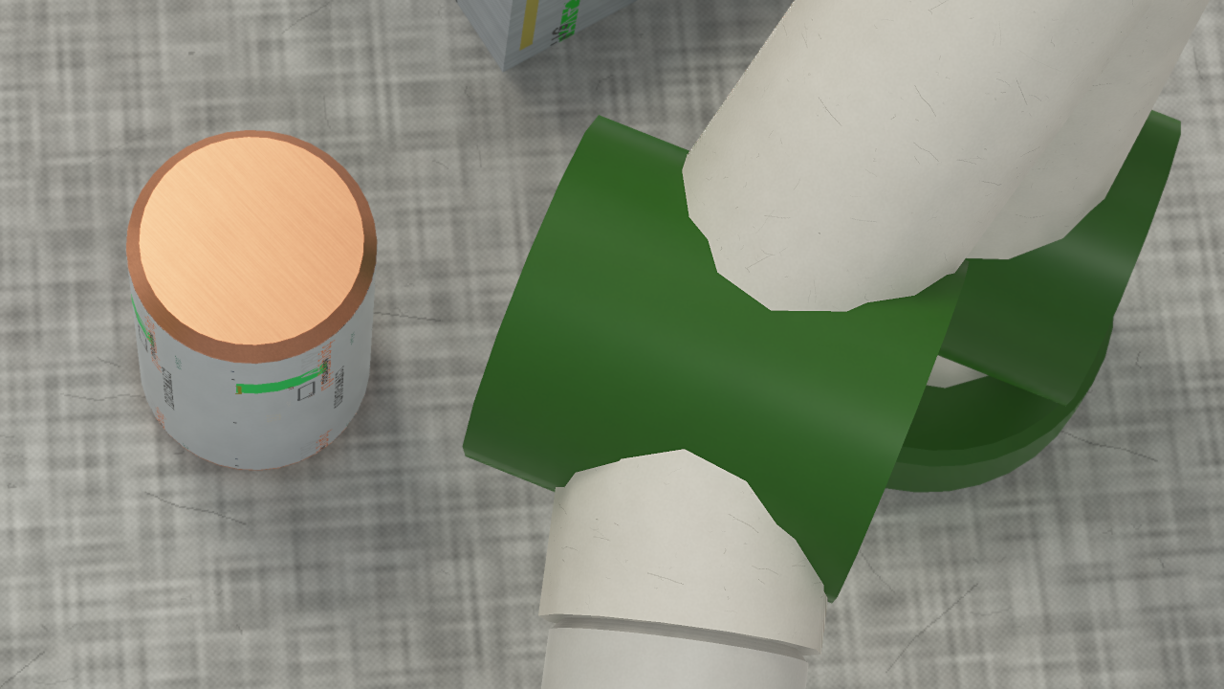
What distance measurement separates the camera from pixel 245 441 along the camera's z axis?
1105mm

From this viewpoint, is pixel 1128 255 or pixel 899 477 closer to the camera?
pixel 1128 255

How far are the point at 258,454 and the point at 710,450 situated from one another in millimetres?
296

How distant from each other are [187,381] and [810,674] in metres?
0.222

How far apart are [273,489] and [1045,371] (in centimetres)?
25.4

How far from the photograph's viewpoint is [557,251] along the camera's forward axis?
0.851m

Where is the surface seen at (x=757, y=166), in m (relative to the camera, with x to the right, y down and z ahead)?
(0.035, -0.043, 0.849)

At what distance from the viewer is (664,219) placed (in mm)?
857

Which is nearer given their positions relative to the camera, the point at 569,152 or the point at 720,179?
the point at 720,179

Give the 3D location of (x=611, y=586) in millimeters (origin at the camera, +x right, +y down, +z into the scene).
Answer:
(0, 58, 855)

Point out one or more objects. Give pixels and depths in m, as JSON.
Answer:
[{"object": "can", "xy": [252, 298], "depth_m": 1.039}]

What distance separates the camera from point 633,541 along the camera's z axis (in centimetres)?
85.5

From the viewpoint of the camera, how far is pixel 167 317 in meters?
1.036

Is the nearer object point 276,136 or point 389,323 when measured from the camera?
point 276,136

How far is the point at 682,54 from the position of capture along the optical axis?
119.9cm

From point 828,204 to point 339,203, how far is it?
24.8 cm

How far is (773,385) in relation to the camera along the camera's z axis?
847 mm

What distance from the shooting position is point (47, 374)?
1141 mm
